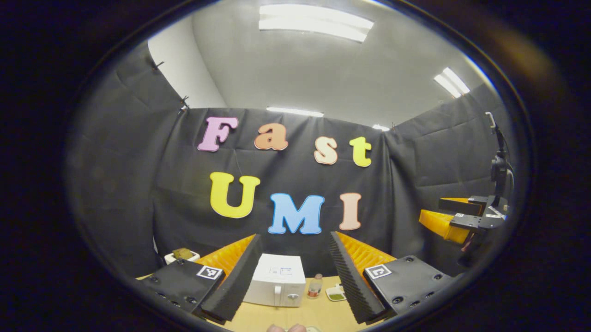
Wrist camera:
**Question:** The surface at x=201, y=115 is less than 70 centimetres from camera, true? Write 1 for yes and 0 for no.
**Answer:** 0

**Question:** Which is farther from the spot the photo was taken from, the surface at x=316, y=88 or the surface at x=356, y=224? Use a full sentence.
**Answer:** Seen from the camera, of the surface at x=316, y=88 and the surface at x=356, y=224 the further one is the surface at x=316, y=88.

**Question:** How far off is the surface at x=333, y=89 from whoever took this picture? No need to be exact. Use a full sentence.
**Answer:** Relative to the camera, the surface at x=333, y=89 sits at a depth of 247 centimetres.

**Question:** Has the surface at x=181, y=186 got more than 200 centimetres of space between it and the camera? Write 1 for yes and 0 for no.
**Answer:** 0

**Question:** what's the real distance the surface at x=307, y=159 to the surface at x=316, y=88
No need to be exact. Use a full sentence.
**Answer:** The estimated distance from the surface at x=316, y=88 to the surface at x=307, y=159 is 230 centimetres.

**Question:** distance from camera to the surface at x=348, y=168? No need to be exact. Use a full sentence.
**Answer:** From the viewpoint of this photo, the surface at x=348, y=168 is 112 centimetres away.

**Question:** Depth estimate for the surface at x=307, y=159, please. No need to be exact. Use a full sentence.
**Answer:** The distance from the camera to the surface at x=307, y=159 comes out to 111 centimetres.

